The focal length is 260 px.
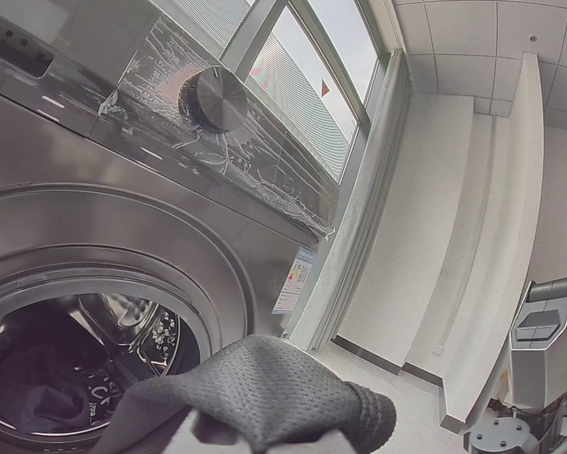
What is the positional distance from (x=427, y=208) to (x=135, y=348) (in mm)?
2562

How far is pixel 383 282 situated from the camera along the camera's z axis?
237.0 centimetres

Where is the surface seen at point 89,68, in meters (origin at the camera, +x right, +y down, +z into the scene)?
(-0.121, -0.101, 0.117)

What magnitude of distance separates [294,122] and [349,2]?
4.037ft

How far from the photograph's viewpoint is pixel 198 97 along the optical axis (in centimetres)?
17.9

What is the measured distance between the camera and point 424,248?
7.464 feet

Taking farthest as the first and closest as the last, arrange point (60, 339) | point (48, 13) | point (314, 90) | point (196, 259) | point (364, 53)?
point (364, 53), point (314, 90), point (60, 339), point (196, 259), point (48, 13)

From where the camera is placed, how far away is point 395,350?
217.0 centimetres

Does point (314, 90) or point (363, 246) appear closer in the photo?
point (314, 90)

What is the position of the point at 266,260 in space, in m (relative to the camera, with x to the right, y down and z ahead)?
(-0.022, 0.043, 0.330)

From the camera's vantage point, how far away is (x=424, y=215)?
92.30 inches

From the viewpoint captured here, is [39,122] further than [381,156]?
No

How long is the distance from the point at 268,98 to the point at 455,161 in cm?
208.6

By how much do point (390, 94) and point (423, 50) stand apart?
667mm

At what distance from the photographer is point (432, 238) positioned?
2259mm

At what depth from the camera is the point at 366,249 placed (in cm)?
232.4

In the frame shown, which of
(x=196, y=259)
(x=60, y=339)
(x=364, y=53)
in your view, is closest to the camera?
(x=196, y=259)

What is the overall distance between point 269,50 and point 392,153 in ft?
5.41

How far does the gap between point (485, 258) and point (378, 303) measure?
1.16m

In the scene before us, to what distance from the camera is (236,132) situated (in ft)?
0.76

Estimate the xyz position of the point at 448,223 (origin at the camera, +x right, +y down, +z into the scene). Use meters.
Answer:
(1.557, -0.019, 2.224)

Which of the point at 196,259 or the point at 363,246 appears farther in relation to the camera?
the point at 363,246

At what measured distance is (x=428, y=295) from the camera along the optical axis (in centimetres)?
216.1
